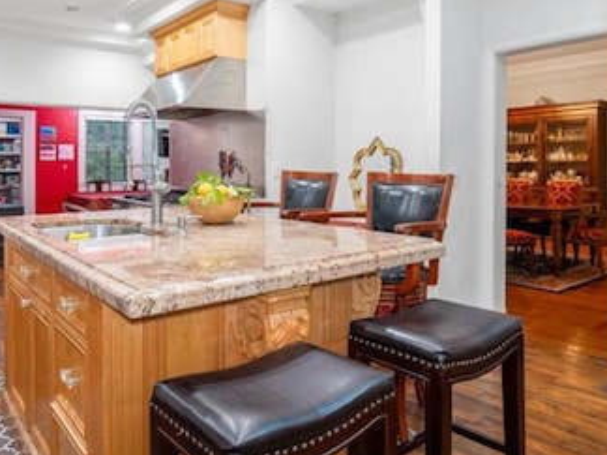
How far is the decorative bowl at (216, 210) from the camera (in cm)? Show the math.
Edge pixels: (188, 207), (245, 205)
Physical size ≈ 24.6 cm
Size in pixels = √((245 - 188)² + (207 - 205)²) = 57 px
Focal length ≈ 530 px
Distance from the camera = focal length · physical size / size in pixels = 530 · 24.6 / 57 = 228.7 cm
